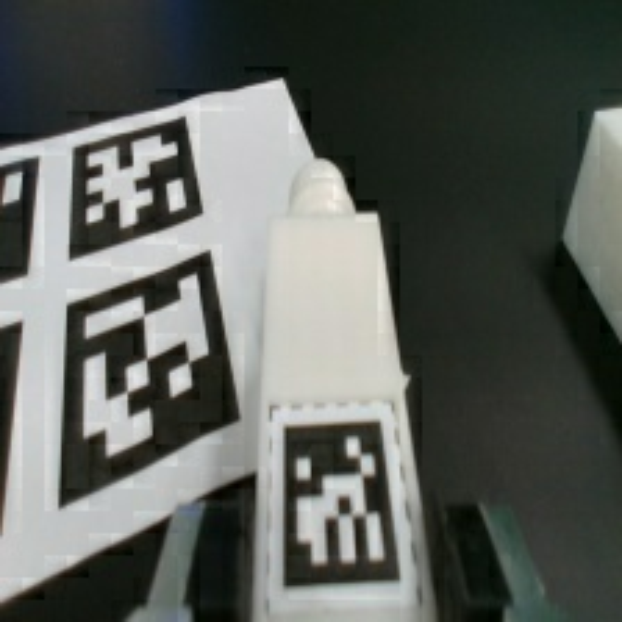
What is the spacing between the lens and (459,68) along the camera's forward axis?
0.772ft

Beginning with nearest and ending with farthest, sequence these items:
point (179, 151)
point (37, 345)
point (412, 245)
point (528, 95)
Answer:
point (37, 345)
point (412, 245)
point (179, 151)
point (528, 95)

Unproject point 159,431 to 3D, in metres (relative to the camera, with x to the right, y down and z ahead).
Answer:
(-0.043, 0.020, 0.122)

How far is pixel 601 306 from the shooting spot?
151 millimetres

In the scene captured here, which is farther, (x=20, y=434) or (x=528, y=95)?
(x=528, y=95)

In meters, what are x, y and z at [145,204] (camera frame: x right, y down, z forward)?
(-0.066, -0.022, 0.171)

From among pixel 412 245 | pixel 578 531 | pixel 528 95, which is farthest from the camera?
pixel 528 95

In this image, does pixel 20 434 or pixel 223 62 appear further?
pixel 223 62

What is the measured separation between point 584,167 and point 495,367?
0.056 m

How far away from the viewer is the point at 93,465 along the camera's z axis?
0.116 meters

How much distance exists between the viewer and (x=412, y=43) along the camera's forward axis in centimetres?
24.8

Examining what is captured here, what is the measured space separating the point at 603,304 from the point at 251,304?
0.392 feet

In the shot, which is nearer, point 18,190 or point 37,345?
point 37,345

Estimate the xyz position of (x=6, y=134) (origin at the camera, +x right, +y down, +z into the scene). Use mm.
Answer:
(-136, -42, 193)

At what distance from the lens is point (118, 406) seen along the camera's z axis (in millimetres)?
125

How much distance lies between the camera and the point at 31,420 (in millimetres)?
123

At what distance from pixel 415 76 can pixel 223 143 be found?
0.339ft

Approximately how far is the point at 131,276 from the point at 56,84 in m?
0.106

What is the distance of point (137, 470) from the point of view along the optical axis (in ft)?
0.380

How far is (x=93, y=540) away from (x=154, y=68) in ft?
0.520

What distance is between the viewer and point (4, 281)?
149 mm

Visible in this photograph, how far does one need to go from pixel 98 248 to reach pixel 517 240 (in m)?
0.155

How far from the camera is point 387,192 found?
0.589 ft
